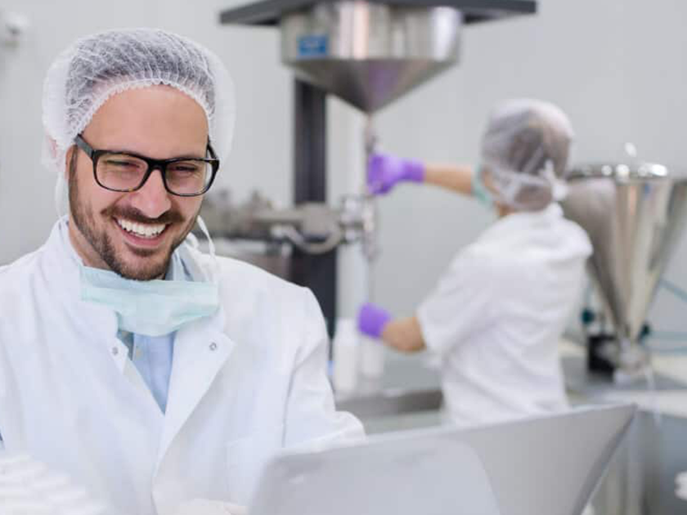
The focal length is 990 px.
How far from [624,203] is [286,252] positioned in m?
0.83

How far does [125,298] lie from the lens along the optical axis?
116cm

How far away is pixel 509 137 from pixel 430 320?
42cm

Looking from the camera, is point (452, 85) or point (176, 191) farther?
point (452, 85)

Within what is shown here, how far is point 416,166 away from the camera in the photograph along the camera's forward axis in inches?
95.3

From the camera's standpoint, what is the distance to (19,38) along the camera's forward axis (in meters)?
2.82

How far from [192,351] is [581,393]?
1.43m

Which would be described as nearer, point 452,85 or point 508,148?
point 508,148

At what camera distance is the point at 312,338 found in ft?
4.28

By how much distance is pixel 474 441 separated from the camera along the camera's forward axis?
746 millimetres

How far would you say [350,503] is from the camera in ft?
2.22

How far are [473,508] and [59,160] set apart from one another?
28.8 inches

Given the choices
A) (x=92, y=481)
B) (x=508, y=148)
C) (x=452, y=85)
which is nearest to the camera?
(x=92, y=481)

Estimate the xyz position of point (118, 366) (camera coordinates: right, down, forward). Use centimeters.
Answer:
(-26, 13, 114)

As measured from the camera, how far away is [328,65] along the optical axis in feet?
7.08

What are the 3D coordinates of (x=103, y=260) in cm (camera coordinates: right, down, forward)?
(-29, 0, 119)

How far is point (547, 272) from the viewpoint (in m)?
1.97

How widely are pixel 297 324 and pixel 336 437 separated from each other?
0.18m

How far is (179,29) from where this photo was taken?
10.0 ft

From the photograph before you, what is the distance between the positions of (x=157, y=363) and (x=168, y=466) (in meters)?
0.15

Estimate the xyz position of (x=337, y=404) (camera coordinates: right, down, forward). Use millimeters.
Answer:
(-13, 305, 2048)

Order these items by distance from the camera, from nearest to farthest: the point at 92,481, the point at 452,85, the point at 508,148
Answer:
the point at 92,481, the point at 508,148, the point at 452,85

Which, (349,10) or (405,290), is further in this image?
(405,290)
